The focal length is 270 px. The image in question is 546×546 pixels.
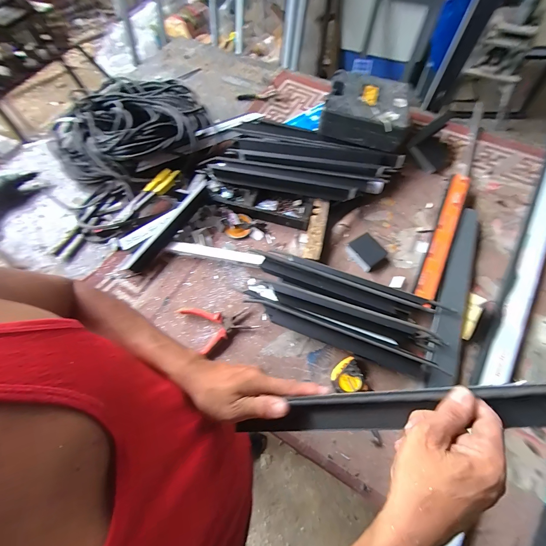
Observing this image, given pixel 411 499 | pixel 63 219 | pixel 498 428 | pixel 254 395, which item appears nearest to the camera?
pixel 411 499

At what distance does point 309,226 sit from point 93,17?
232.5 centimetres

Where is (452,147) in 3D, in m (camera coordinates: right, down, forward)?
(0.591, -0.412, 0.893)

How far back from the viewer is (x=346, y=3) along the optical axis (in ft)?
5.25

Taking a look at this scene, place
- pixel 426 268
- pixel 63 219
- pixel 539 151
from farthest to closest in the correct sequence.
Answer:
pixel 539 151
pixel 63 219
pixel 426 268

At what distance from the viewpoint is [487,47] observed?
1.29 meters

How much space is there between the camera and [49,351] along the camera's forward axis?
0.20m

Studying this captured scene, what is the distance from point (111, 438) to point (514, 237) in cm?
96.4

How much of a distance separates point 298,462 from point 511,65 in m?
2.04

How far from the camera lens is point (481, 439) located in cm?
23.7

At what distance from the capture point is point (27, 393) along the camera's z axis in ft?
0.56

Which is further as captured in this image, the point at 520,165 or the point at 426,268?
the point at 520,165

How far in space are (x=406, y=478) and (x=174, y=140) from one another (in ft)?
2.93

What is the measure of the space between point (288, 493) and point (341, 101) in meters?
1.39

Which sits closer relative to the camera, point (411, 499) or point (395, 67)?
point (411, 499)

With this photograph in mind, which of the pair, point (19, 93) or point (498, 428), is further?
point (19, 93)

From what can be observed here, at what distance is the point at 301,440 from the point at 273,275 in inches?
14.48

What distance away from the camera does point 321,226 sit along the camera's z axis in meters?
0.75

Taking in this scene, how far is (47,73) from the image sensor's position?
5.901 ft

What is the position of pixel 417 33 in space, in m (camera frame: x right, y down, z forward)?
(0.837, -1.388, 1.579)

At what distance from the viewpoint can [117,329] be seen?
0.36 metres

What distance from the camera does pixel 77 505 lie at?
0.17m

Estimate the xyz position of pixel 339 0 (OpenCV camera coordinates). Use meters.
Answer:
(0.422, -1.713, 1.715)
